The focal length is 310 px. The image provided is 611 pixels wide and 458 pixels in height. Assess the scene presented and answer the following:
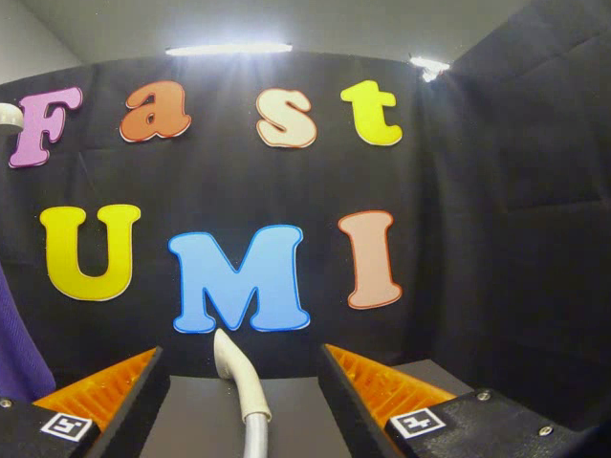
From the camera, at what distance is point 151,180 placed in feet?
2.56

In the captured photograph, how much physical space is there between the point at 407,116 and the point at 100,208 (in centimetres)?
97.9

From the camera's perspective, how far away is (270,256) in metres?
0.80

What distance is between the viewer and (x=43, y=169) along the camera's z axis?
0.69 meters

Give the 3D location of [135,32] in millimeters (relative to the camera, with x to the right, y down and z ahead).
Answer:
(-1364, -1969, 1898)

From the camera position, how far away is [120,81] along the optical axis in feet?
2.60

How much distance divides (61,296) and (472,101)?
1.28m

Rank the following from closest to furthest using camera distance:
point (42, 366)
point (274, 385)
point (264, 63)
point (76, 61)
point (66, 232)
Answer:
point (42, 366), point (274, 385), point (66, 232), point (264, 63), point (76, 61)

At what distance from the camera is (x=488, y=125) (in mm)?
658

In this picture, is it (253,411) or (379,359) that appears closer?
(253,411)

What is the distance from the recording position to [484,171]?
69.1 centimetres

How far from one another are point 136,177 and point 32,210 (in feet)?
1.20

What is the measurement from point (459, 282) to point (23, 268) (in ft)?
3.99

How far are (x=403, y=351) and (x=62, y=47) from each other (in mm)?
3406

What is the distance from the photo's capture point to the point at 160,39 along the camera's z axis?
6.860ft

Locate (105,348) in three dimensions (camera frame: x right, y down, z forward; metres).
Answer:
(-0.519, 0.386, 0.665)

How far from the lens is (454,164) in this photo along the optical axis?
2.608ft

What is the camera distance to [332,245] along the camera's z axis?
833mm

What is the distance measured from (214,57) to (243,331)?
1001mm

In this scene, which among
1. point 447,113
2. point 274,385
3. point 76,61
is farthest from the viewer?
point 76,61

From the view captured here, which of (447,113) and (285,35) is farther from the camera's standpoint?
(285,35)

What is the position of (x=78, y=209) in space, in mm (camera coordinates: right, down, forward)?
(-630, -58, 713)

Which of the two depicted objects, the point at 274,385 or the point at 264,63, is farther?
the point at 264,63
